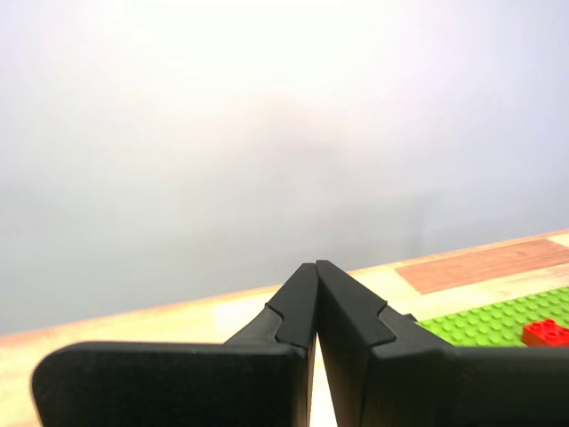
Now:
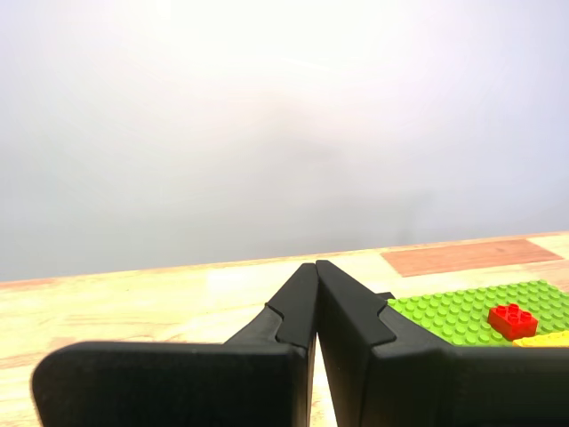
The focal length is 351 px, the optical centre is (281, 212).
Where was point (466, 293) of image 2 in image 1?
[493, 307]
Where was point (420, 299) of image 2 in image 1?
[445, 319]
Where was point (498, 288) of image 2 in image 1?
[526, 299]
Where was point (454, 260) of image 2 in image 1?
[474, 269]
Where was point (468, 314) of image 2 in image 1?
[499, 333]
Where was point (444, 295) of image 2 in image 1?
[469, 313]
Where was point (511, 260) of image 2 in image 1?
[535, 264]
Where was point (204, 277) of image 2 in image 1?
[211, 313]
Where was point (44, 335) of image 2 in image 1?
hidden
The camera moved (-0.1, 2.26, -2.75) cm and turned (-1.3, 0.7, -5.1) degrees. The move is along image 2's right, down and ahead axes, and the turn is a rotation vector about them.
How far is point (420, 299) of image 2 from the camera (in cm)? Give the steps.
In image 1: (445, 319)
Lens distortion: small
Corrected for the turn = (445, 319) rotated by (1.3, -0.7, 5.1) degrees = (429, 324)
Parallax in y = 324 - 299 = 25 px
Pixels from centre = 324 - 212 = 112 px
Depth = (focal length * move down - pixels from centre * move ahead) / parallax = (351 * 2.26 - 112 * (-2.75)) / 25 = (793.26 - (-308)) / 25 = 1101.26 / 25 = 44.1 cm
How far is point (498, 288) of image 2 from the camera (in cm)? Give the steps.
In image 1: (526, 299)
Lens distortion: small
Corrected for the turn = (526, 299) rotated by (1.3, -0.7, 5.1) degrees = (510, 311)
Parallax in y = 311 - 288 = 23 px
Pixels from centre = 311 - 212 = 99 px
Depth = (focal length * move down - pixels from centre * move ahead) / parallax = (351 * 2.26 - 99 * (-2.75)) / 23 = (793.26 - (-272.25)) / 23 = 1065.51 / 23 = 46.3 cm
